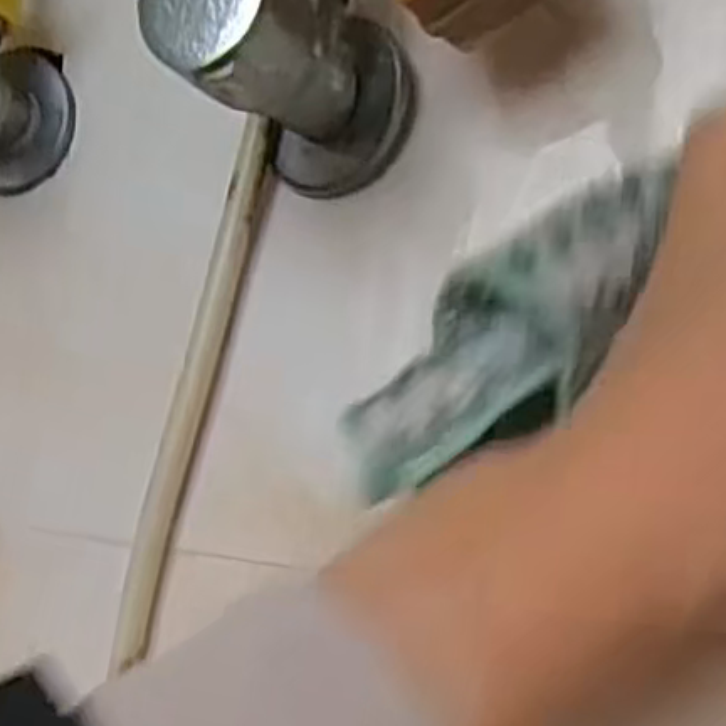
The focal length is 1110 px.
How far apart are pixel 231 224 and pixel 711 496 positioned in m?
0.170

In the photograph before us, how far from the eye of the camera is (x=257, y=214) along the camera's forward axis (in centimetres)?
32.3

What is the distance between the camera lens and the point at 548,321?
238 millimetres

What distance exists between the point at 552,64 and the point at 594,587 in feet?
0.523

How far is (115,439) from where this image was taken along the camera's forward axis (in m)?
0.364

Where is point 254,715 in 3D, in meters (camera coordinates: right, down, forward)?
(-0.017, 0.057, 0.175)

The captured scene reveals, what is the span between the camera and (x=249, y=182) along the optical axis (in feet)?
1.052

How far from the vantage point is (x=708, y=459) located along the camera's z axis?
19.5 centimetres

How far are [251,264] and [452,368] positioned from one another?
0.095m

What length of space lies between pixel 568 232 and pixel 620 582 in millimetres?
88

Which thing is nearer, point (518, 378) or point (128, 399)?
point (518, 378)

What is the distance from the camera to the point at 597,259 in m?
0.247

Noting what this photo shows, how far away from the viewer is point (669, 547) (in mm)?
192

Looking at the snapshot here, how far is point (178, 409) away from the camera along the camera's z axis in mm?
320

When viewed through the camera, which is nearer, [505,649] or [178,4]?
[505,649]

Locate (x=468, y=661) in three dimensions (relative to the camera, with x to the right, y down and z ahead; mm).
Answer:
(17, 48, 179)

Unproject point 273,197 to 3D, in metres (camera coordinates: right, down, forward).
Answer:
(-0.026, -0.047, 0.325)

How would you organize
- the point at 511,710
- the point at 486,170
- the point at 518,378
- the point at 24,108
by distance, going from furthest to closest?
the point at 24,108 > the point at 486,170 > the point at 518,378 > the point at 511,710

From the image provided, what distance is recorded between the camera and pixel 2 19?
35.2 centimetres

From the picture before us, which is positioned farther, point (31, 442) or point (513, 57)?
point (31, 442)

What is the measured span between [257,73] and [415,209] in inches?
2.61

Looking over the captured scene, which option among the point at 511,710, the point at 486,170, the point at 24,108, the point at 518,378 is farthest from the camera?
the point at 24,108
